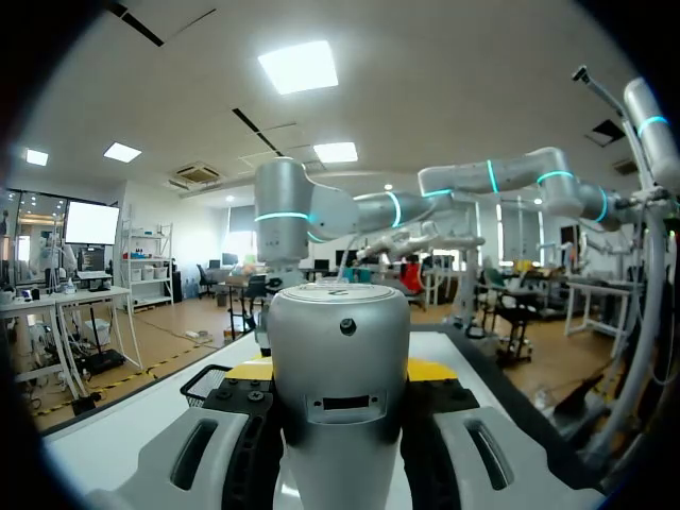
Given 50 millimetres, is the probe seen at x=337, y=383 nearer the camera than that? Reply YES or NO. NO
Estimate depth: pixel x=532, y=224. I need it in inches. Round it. ~140 inches
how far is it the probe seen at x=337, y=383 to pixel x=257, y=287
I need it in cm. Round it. ~35 centimetres
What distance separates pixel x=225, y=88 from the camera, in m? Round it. ~1.47 metres
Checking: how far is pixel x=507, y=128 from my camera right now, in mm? ~1879 millimetres
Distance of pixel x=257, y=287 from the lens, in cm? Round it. ~38 centimetres
